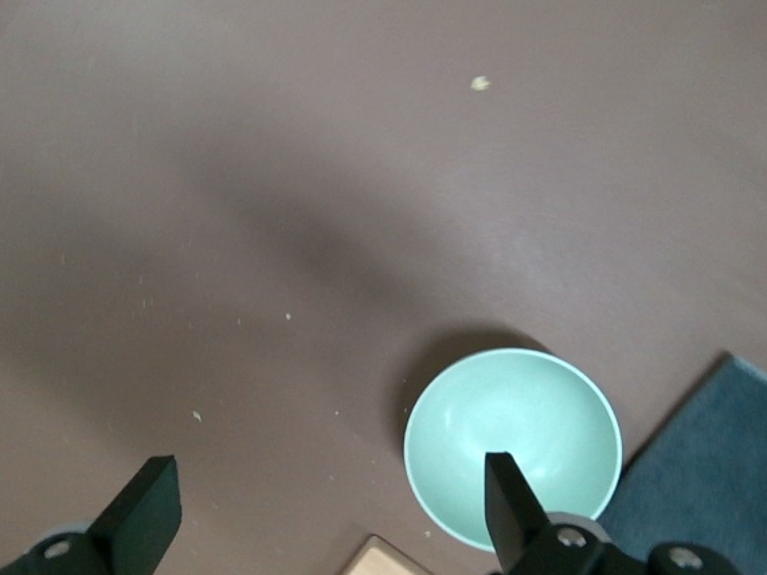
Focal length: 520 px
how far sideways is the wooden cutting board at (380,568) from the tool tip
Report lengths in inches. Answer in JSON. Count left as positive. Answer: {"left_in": -0.9}
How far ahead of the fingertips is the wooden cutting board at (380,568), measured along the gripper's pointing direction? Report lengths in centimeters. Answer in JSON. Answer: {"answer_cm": 20.2}
